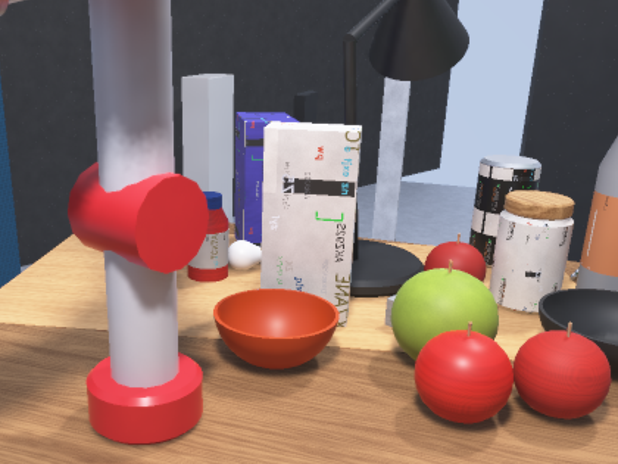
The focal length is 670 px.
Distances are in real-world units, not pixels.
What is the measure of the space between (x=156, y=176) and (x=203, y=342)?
8.72 inches

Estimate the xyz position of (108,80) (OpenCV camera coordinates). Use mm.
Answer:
(-111, -83, 367)

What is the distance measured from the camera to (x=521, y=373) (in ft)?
1.548

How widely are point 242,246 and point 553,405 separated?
37.2 cm

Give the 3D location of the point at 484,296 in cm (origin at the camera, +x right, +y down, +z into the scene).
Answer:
(13.3, 5.0, 51.8)

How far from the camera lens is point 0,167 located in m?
2.295

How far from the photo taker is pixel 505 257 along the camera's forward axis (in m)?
0.653

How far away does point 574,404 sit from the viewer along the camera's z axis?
0.454 m

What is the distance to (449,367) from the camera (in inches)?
17.40

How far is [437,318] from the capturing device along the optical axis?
1.652 ft

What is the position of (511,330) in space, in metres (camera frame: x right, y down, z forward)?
(0.184, 0.091, 0.621)

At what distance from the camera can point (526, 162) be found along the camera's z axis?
76.2 cm

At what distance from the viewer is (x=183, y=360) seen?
0.459 metres

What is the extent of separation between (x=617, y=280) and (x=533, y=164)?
0.164 metres

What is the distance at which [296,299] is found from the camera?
57.8 cm
